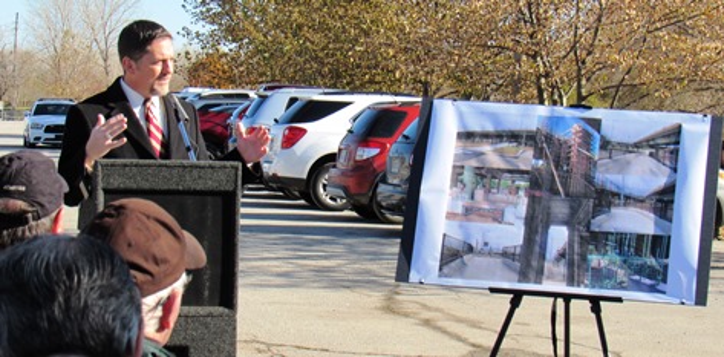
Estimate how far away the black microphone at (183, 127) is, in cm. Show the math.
Edge pixels: (175, 95), (191, 161)
True size across the line of sight ≈ 29.2 cm
Size in pixels = √((191 − 175)² + (161 − 95)²) = 68 px
Focal length ≈ 1190 px
Distance = focal length × true size / size in pixels = 1190 × 29.2 / 68 = 511.0 cm
